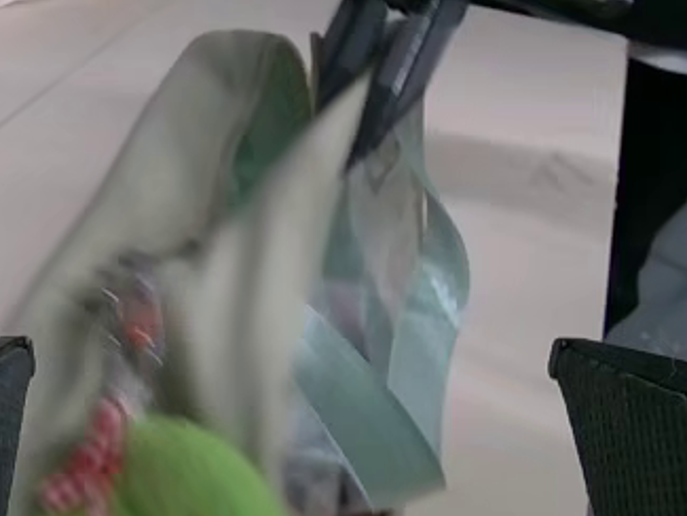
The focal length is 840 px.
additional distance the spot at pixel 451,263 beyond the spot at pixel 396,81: 0.057m
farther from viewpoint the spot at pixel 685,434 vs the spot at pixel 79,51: the spot at pixel 79,51
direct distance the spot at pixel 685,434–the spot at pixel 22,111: 0.508m
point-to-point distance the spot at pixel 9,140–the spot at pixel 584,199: 0.353m
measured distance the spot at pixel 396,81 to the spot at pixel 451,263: 0.080m
